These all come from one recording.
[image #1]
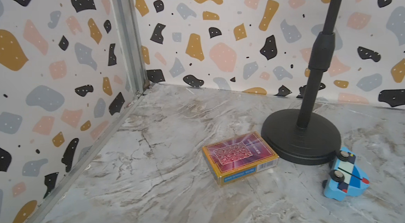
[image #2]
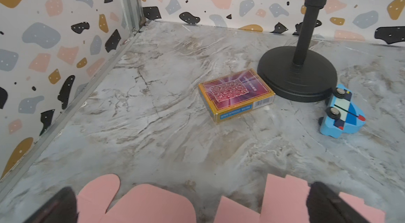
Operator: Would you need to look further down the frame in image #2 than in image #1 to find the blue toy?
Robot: no
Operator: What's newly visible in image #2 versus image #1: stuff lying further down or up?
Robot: down
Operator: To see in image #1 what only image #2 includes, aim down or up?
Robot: down
